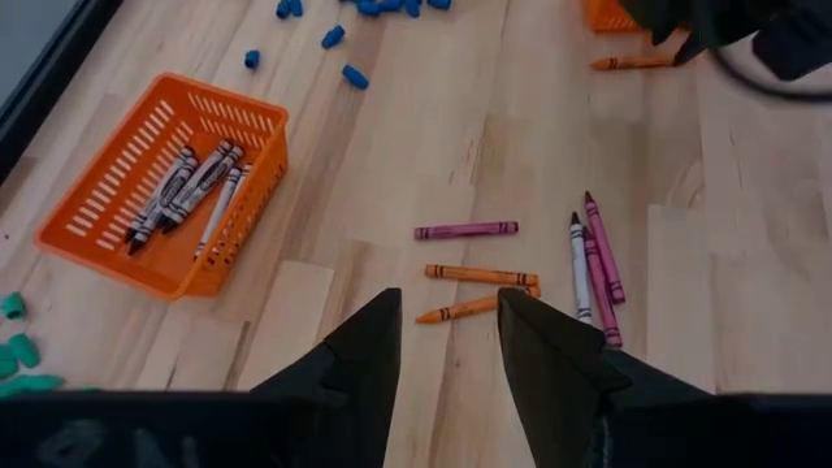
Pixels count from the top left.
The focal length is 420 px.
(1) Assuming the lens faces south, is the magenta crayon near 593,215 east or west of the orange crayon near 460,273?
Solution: west
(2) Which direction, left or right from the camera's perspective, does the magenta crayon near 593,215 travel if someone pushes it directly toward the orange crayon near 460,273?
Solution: left
